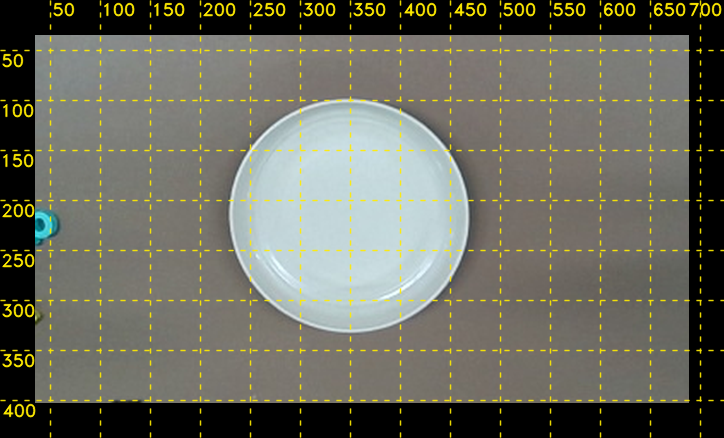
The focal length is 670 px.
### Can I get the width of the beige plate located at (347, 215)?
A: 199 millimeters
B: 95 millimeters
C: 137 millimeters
A

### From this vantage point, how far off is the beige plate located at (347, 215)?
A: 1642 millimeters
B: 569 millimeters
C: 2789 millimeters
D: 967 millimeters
B

